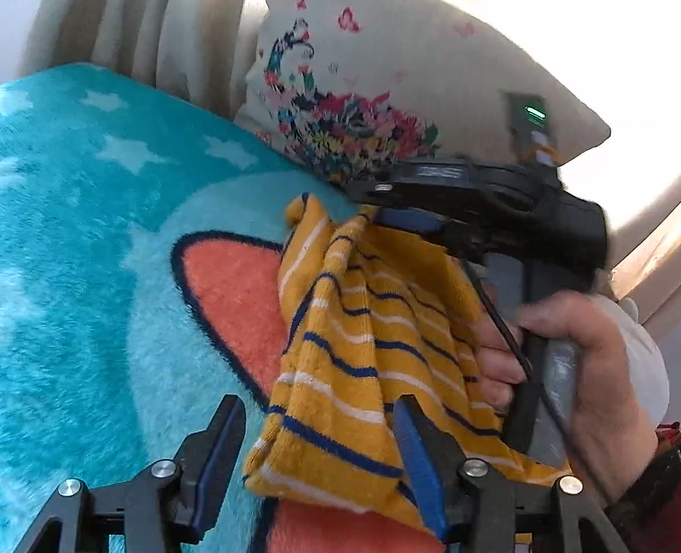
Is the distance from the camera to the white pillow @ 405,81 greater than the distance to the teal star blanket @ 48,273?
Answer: Yes
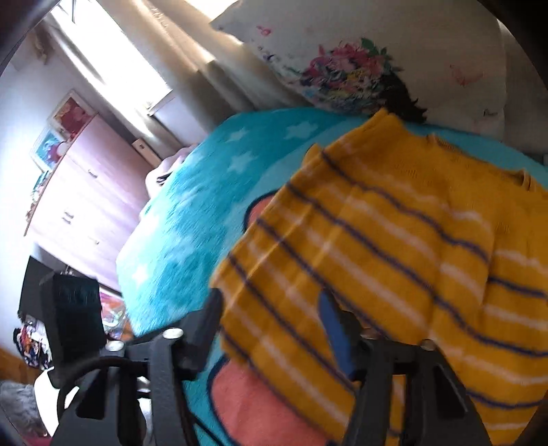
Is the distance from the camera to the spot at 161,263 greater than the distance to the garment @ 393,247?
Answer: Yes
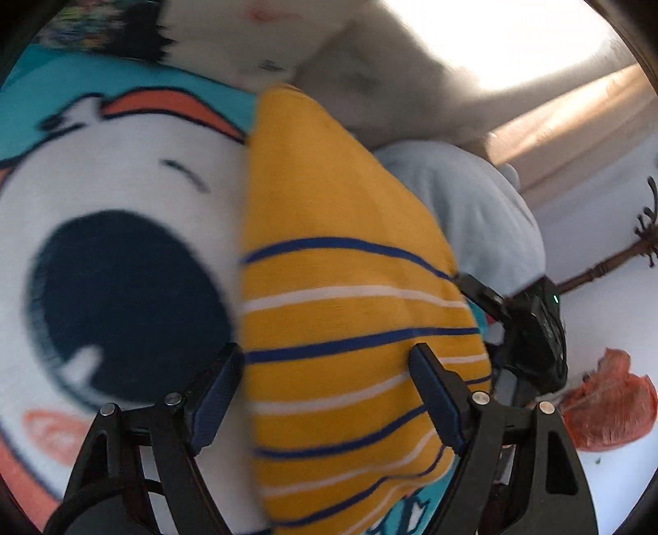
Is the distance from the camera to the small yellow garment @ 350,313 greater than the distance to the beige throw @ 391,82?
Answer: No
